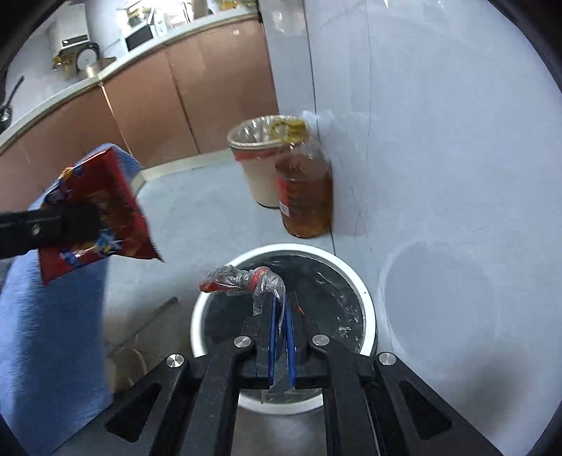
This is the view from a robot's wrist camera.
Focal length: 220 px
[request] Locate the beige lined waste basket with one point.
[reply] (x=256, y=165)
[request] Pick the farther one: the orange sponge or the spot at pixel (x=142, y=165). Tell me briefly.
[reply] I can't find the orange sponge in this picture.
